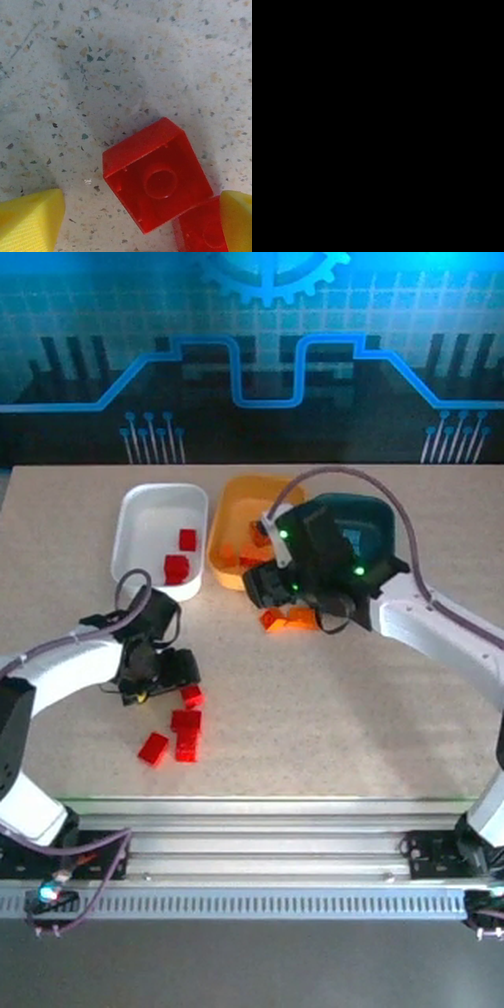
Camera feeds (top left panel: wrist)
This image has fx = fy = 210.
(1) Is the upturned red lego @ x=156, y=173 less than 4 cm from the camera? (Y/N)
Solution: N
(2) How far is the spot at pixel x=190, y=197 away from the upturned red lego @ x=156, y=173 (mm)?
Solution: About 17 mm, straight-line.
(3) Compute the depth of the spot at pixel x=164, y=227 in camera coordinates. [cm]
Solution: Estimated at 10.9 cm.
